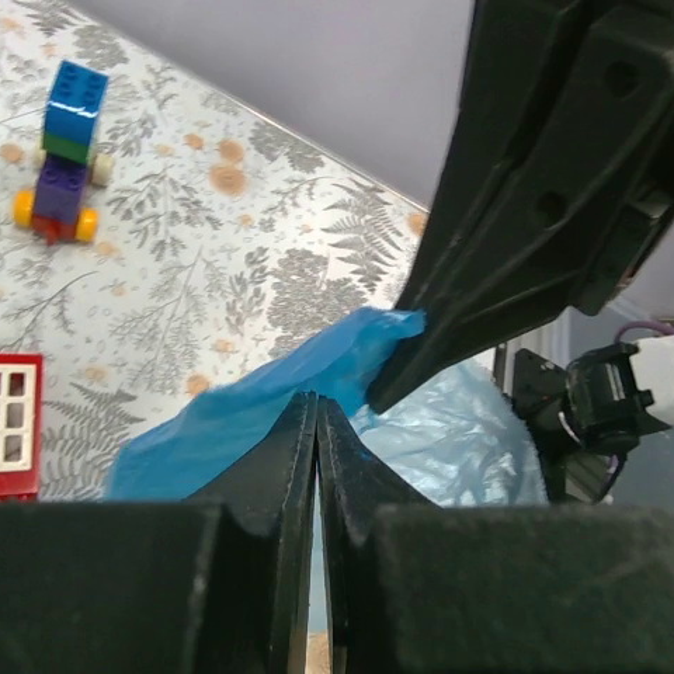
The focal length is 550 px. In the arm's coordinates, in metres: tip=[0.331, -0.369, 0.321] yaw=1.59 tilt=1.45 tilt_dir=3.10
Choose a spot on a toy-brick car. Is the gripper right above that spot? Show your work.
Toy-brick car: pixel (63, 157)
Spot straight below the gripper: (147, 573)
Gap right in the image ≈ -0.120 m
Gap up in the image ≈ 0.266 m
Image right, in the arm's axes = (cos(yaw), sin(yaw)) = (cos(1.59), sin(1.59)) = (-0.019, 1.000)
Image up, in the arm's axes = (-sin(yaw), cos(yaw)) = (-1.000, -0.019)
Move = gap right * image right + gap up * image up = -0.120 * (-0.019, 1.000) + 0.266 * (-1.000, -0.019) = (-0.264, -0.125) m
New position = tip + move = (0.331, -0.369) + (-0.264, -0.125) = (0.067, -0.494) m
Length of the move = sqrt((-0.264)^2 + (-0.125)^2) = 0.292 m
Lined up (within 0.02 m)? 0.292 >= 0.02, so no
